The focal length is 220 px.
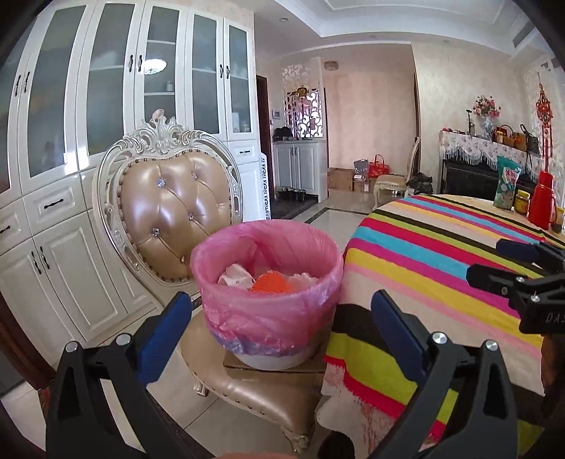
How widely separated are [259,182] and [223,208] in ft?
4.588

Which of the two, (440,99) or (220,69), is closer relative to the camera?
(220,69)

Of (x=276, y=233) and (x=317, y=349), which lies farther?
(x=276, y=233)

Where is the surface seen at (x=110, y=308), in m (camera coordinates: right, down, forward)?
(-1.053, 0.470, 0.972)

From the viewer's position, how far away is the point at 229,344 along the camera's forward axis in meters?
0.278

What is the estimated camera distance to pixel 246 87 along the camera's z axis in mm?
1632

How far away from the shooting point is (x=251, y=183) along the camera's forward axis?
1.965 m

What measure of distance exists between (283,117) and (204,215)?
11.252 ft

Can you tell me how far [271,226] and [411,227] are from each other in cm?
35.1

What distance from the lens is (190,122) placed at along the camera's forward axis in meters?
1.279

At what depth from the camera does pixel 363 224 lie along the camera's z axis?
518 millimetres

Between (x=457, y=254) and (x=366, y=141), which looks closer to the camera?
(x=457, y=254)

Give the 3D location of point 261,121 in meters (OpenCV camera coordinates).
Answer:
(-0.320, -1.779, 3.186)

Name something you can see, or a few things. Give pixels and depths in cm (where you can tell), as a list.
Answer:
- tufted chair [177,212]: 55.6 cm
- bin [268,300]: 24.3 cm
- orange ball [272,282]: 36.5 cm
- red flask [542,201]

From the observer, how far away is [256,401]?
38.7 cm

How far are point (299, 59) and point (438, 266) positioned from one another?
3847 mm

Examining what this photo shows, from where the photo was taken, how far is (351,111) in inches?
144.25

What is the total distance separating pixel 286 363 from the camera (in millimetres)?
332
